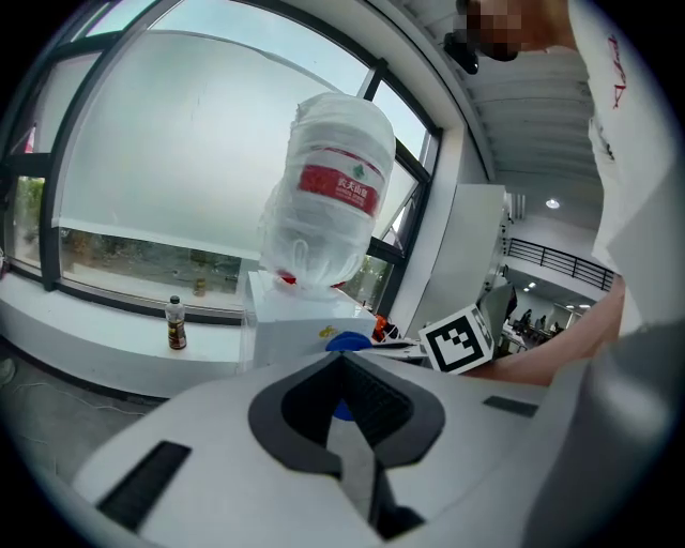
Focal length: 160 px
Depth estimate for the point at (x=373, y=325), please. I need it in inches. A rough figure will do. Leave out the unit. 16
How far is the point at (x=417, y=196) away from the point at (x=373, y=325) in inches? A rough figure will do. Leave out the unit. 57
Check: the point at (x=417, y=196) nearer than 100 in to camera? yes
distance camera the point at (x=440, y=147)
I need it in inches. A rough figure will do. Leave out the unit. 49
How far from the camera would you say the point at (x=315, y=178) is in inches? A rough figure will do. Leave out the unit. 11
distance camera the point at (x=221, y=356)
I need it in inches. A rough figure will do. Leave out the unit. 23
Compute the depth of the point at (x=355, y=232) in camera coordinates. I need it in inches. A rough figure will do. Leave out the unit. 13
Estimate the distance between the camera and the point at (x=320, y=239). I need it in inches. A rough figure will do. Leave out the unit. 12
